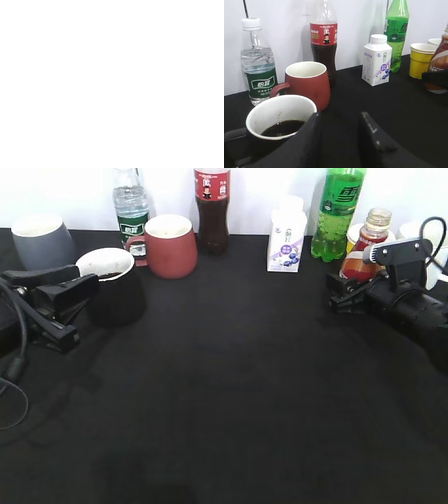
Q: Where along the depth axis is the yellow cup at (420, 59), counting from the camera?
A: 46.1 cm
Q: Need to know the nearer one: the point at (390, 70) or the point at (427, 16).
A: the point at (390, 70)
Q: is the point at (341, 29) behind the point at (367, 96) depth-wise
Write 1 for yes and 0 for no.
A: 1
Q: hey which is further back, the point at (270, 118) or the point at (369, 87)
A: the point at (369, 87)
